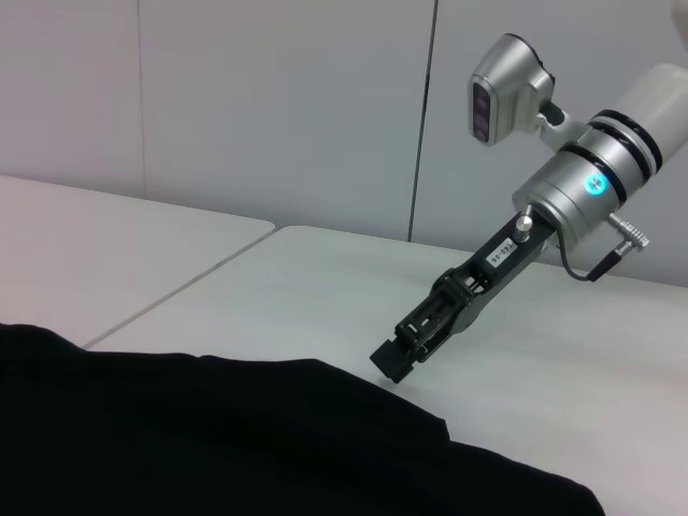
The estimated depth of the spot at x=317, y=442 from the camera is 376 millimetres.
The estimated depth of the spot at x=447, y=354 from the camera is 525 millimetres.
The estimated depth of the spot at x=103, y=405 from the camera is 408 millimetres.
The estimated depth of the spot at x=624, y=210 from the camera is 759 millimetres.
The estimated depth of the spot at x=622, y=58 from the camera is 722 millimetres.
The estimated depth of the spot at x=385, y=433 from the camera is 383 millimetres.
